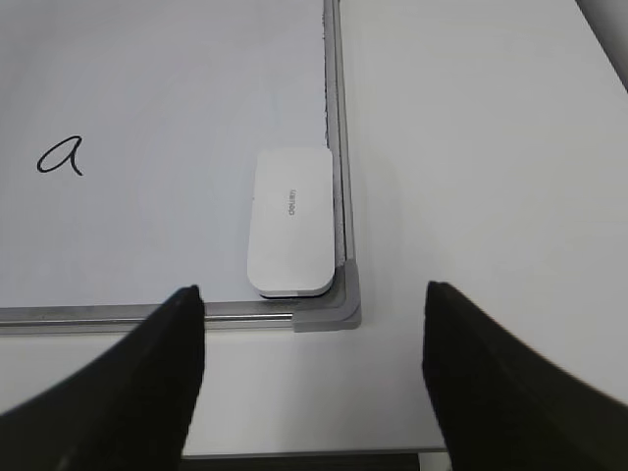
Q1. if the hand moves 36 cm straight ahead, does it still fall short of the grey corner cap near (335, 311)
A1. no

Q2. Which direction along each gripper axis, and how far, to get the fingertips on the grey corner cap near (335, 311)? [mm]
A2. The gripper should go 19 mm right, 120 mm down and 170 mm forward.

